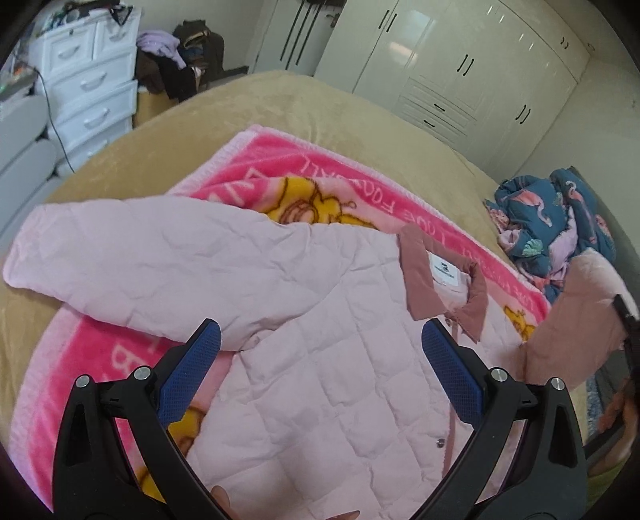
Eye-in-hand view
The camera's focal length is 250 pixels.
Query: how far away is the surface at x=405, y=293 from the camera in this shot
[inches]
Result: Around 13.8 in.
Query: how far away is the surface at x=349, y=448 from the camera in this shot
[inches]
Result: Around 7.7 in.
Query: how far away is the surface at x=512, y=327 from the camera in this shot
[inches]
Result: Around 16.0 in.
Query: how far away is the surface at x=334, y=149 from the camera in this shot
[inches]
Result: Around 24.8 in.
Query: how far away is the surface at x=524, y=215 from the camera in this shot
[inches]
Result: Around 28.0 in.
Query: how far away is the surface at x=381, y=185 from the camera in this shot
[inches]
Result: Around 20.8 in.
